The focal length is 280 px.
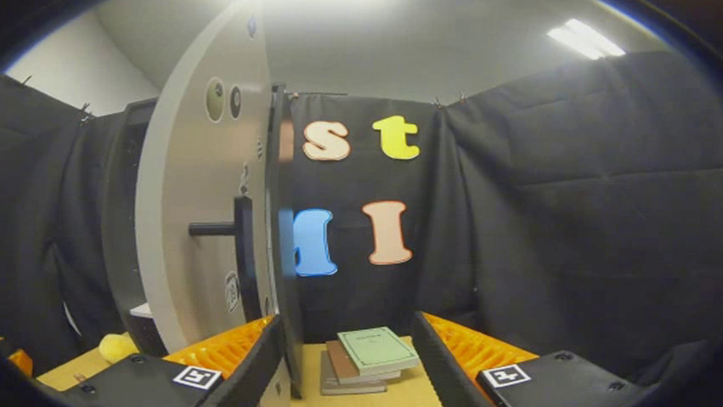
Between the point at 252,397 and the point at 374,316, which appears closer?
the point at 252,397

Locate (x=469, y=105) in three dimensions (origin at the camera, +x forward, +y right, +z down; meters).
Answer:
(1.102, 0.474, -0.499)

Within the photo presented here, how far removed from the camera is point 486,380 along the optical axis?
6.7cm

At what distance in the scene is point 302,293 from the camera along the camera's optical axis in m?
1.01

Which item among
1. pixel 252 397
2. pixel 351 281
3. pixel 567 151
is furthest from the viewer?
pixel 351 281

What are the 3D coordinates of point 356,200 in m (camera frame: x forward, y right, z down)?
(1.089, -0.018, -0.014)

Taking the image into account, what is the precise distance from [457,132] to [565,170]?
0.56 meters

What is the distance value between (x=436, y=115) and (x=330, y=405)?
135.3 centimetres

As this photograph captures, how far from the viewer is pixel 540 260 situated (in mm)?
783

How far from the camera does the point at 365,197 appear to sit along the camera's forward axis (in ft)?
3.60

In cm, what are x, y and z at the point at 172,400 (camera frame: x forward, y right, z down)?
(4.7, -5.6, 6.4)

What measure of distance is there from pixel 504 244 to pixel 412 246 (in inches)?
14.45

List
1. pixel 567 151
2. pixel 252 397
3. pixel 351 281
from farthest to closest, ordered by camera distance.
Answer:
pixel 351 281 > pixel 567 151 > pixel 252 397

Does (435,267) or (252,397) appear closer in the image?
(252,397)

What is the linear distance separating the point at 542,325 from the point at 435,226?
61.6cm

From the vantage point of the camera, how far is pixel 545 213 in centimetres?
77.6

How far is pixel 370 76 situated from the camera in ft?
4.66

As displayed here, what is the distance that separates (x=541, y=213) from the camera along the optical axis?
0.79 metres

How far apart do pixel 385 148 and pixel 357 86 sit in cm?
53.6

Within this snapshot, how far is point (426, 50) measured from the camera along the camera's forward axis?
59.36 inches

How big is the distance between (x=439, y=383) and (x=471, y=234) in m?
1.08

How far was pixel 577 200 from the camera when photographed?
0.67m
